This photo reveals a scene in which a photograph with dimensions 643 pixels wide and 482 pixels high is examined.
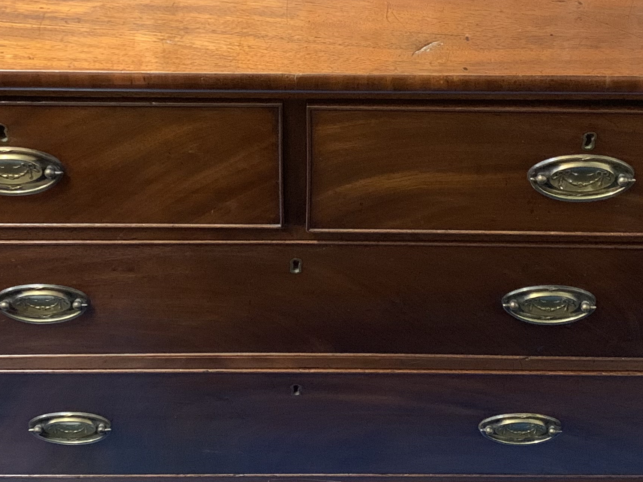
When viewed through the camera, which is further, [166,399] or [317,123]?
[166,399]

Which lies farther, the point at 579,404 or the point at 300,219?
the point at 579,404

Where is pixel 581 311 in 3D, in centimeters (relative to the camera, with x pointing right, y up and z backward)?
(27, -7, -109)

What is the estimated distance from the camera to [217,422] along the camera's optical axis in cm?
122

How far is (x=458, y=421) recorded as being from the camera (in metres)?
1.22

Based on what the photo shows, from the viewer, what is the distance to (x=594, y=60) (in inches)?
34.1

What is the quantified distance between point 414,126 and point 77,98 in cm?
29

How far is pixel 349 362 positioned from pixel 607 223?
0.32 m

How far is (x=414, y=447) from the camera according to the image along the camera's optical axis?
1.26m

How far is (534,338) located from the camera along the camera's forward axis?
44.3 inches

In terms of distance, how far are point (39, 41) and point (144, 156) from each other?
0.14 meters

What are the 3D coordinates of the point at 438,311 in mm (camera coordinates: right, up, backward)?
(121, -72, -1093)

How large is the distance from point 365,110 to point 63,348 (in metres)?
0.45

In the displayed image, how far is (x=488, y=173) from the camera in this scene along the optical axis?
0.95 metres

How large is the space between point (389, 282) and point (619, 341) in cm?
26

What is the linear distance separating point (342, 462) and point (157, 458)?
0.72 feet

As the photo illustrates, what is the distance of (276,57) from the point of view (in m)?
0.85

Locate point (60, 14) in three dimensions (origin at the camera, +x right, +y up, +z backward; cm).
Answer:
(-23, 20, -88)

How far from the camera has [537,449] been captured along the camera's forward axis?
126 centimetres

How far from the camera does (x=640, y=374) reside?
1163 mm

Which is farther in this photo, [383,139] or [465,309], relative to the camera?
[465,309]
